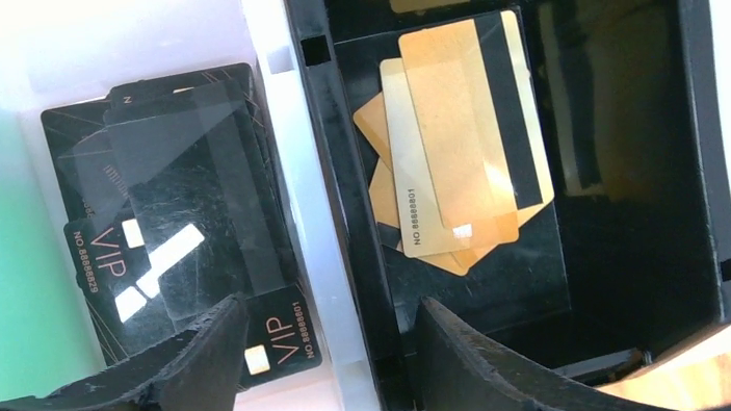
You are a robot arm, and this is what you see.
<question>Roughly how long would you say the card at x=444, y=65 is?</question>
<answer>0.085m</answer>
<question>Is the card at x=444, y=65's width under 0.022m? Yes or no?</question>
<answer>no</answer>
<question>Report the depth value at the card at x=444, y=65.</question>
<answer>0.195m</answer>
